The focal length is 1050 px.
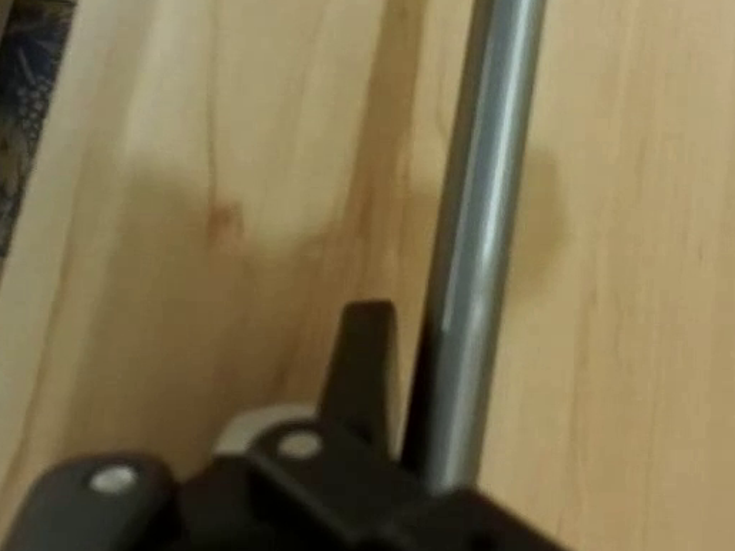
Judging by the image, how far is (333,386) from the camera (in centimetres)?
13.4

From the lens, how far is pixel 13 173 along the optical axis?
1.511 ft

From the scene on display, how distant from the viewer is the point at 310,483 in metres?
0.111

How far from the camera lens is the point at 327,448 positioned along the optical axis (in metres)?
0.117

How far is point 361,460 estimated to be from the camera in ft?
0.377

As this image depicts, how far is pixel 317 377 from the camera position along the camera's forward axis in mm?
173

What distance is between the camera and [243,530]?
4.47 inches

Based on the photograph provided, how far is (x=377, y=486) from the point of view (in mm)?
109

